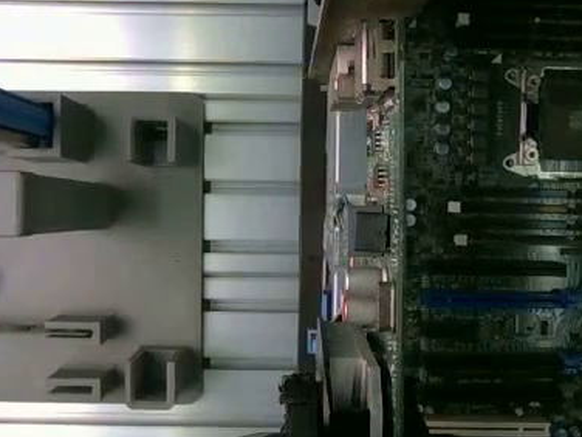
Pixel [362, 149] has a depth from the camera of 24.0 centimeters.
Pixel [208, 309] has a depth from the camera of 41.5 centimeters.
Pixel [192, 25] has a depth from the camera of 41.0 centimeters.
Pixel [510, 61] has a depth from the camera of 38.4 centimeters.
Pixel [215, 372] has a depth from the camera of 41.6 centimeters.
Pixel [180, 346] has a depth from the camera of 41.2 centimeters.
